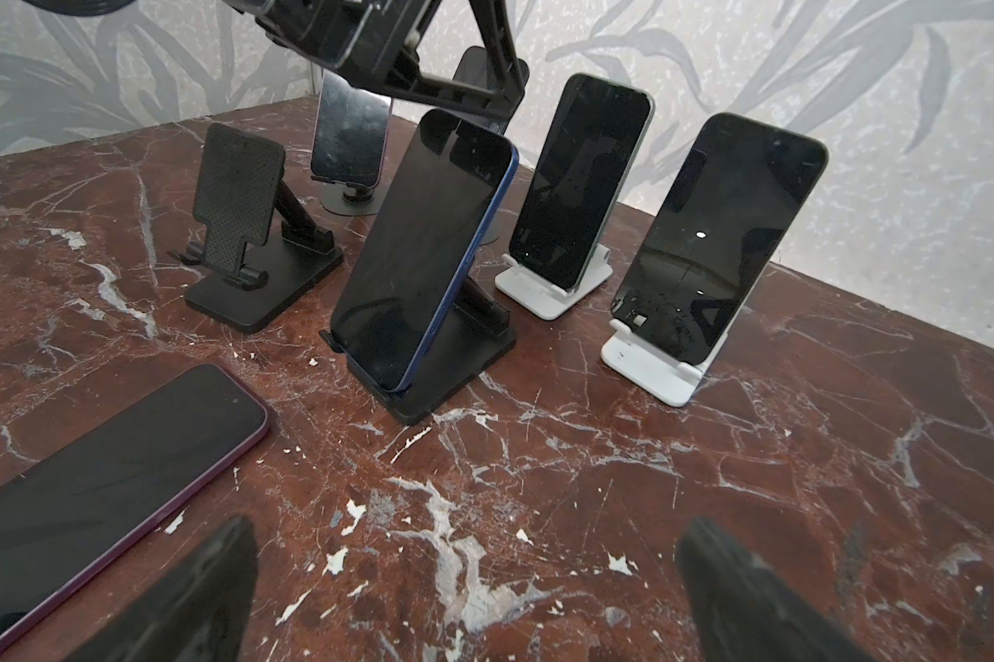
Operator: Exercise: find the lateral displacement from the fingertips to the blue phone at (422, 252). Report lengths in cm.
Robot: left: 2.6 cm
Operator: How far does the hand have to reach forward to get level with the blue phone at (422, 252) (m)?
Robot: 0.166 m
